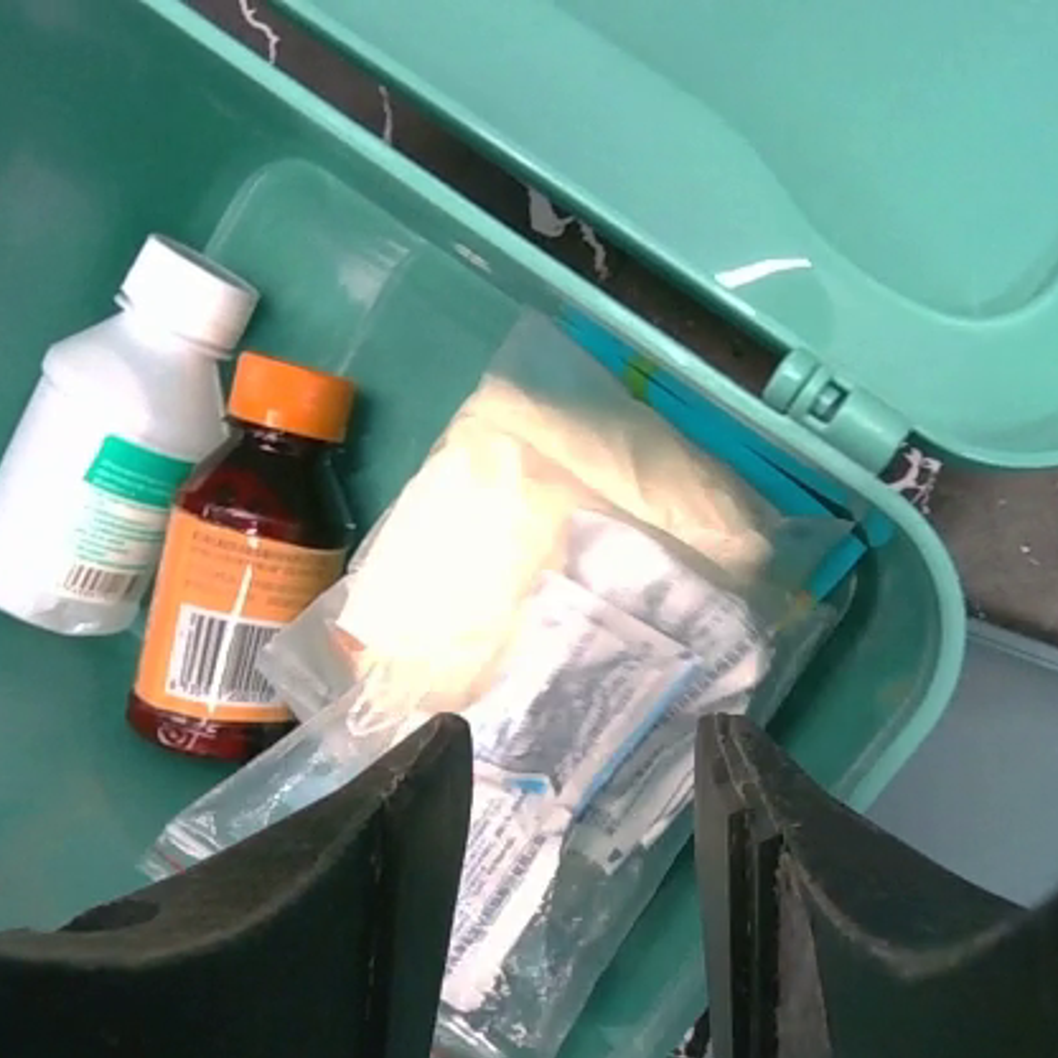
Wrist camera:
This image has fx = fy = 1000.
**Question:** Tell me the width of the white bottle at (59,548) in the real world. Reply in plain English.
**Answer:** Roughly 4.0 cm.

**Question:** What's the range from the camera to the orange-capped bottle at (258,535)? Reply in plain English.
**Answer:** That's 23.6 cm.

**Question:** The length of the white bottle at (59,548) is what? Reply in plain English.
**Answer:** 9.9 cm.

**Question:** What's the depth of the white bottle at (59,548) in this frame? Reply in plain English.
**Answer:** Close to 24.4 cm.

